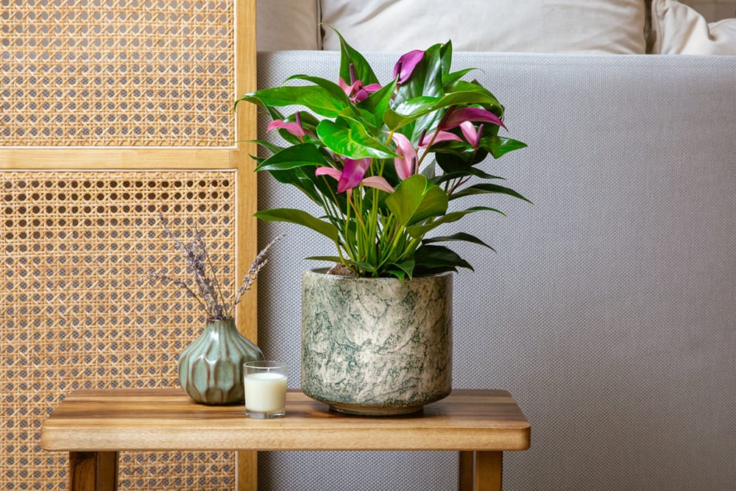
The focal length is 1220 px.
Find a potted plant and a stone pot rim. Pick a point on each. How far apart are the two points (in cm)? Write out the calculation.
Potted plant: pixel (383, 218), depth ≈ 126.1 cm
Stone pot rim: pixel (371, 280), depth ≈ 123.8 cm
Gap in the image plane ≈ 6.4 cm
Depth gap = 126.1 − 123.8 = 2.3 cm
Straight-line distance = √(gap in the image plane² + depth gap²) = √(6.4² + 2.3²) = 6.8 cm
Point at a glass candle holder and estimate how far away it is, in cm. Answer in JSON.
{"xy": [265, 389], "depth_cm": 124.2}
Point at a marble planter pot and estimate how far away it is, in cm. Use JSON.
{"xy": [375, 341], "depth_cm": 123.7}
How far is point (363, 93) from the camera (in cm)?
120.3
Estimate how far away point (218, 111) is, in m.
1.508
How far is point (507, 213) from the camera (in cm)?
154.8
